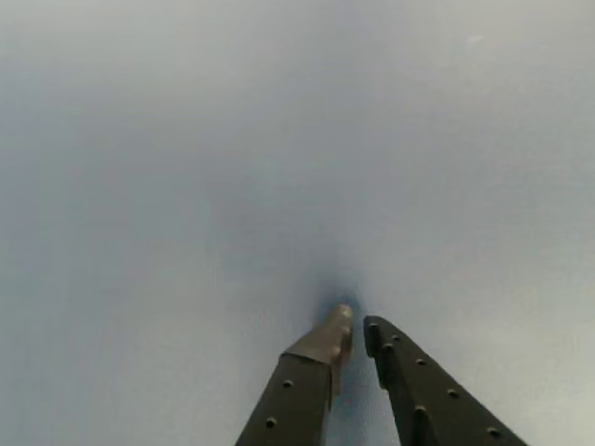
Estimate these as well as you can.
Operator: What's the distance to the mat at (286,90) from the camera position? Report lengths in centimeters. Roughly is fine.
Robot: About 13 centimeters.
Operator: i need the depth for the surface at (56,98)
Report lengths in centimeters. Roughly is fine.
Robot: 14 centimeters or so.
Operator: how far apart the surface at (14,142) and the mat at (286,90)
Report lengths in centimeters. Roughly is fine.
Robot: 11 centimeters or so.
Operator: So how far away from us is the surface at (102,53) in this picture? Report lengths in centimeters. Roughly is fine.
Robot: Depth: 14 centimeters.
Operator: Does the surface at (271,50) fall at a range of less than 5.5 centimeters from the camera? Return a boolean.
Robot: False
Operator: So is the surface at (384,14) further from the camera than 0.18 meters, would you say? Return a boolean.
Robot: False
